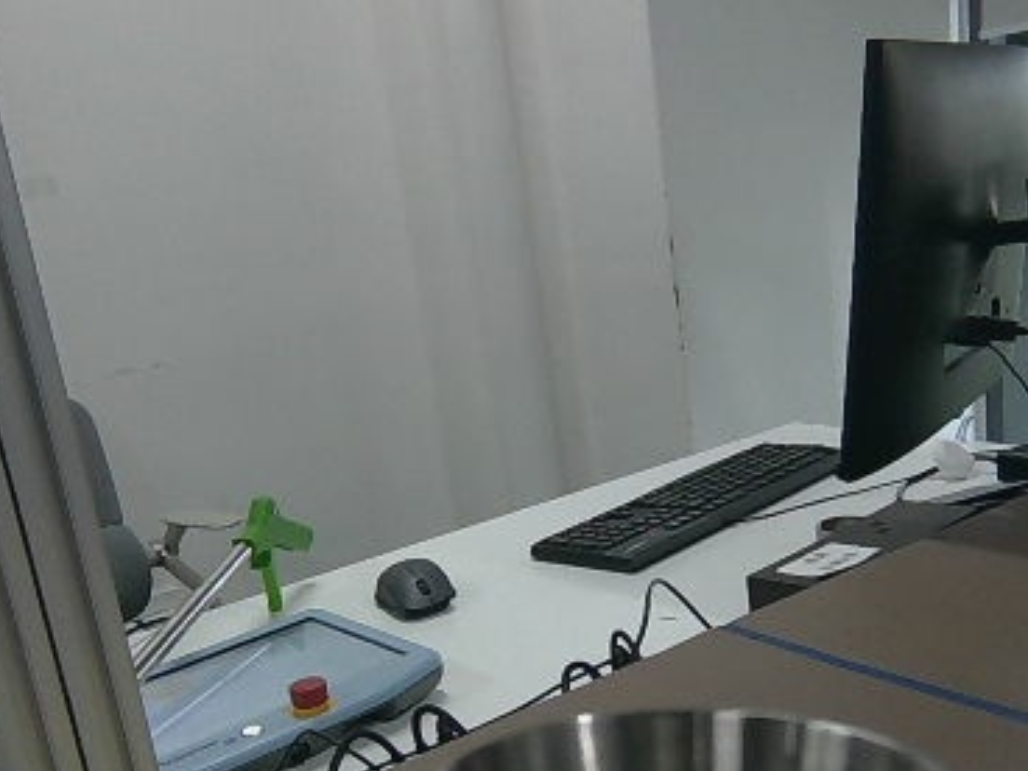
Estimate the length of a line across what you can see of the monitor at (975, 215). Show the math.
Actual size ≈ 30.4 cm
Opposite edges: (965, 407), (985, 47)
Size in pixels = √((985 - 965)² + (407 - 47)²) = 361 px
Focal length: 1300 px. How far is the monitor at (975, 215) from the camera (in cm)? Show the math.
Distance = focal length × actual size / size in pixels = 1300 × 30.4 / 361 = 109.5 cm
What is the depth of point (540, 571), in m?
1.338
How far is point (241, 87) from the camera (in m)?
2.542
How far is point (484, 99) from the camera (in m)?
2.698
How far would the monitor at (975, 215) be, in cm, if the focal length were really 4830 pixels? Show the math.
Distance = focal length × actual size / size in pixels = 4830 × 30.4 / 361 = 406.7 cm
